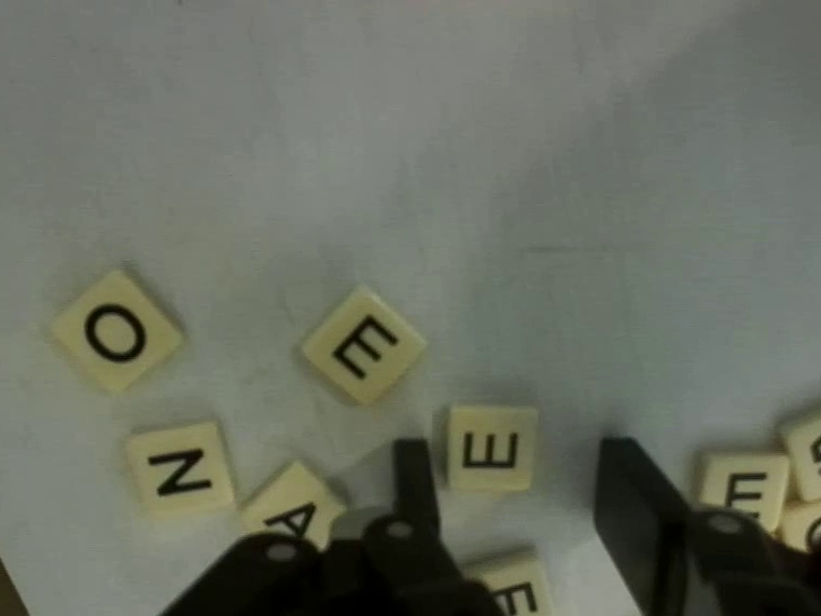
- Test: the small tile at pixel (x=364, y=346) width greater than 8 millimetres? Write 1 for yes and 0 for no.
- 1
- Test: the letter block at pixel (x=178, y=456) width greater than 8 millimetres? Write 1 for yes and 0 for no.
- 1
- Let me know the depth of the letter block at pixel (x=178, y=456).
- approximately 16.4 centimetres
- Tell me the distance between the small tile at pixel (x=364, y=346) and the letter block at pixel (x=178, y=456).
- approximately 4.5 centimetres
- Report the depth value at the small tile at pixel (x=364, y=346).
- approximately 15.7 centimetres
